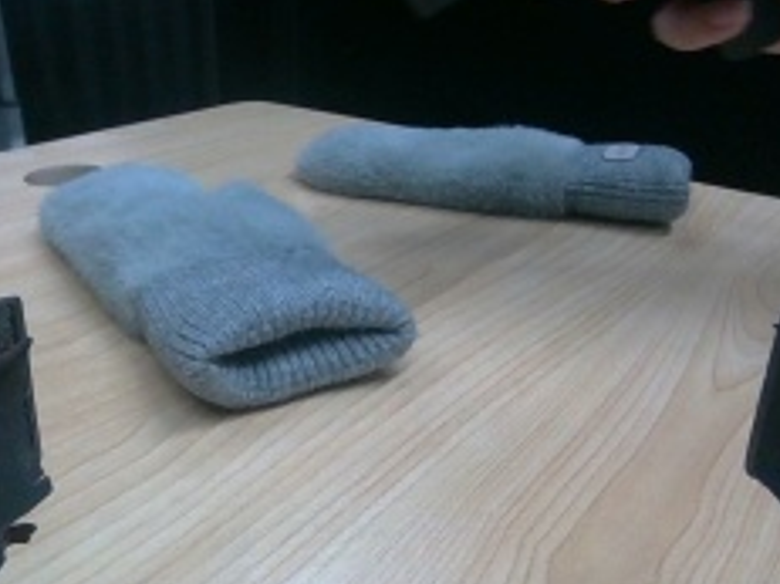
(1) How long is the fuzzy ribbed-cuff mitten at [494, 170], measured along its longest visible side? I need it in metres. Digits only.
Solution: 0.208
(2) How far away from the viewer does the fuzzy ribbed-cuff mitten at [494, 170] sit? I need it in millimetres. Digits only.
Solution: 398
